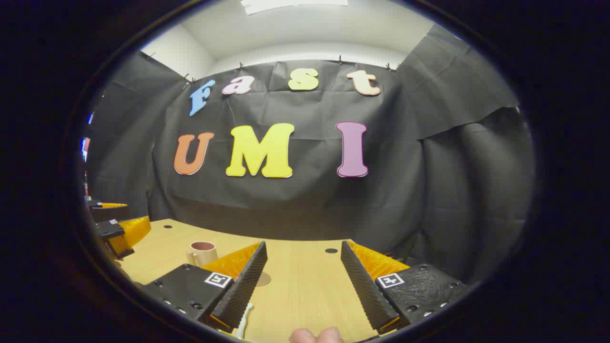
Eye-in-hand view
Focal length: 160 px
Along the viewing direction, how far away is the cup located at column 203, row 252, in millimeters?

It's about 298 millimeters away.

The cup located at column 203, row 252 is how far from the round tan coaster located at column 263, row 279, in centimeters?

Looks like 19 centimeters.

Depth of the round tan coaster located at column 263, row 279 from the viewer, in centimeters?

Somewhere near 32 centimeters.

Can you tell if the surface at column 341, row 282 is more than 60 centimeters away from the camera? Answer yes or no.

no

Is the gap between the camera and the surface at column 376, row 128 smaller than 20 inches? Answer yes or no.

no

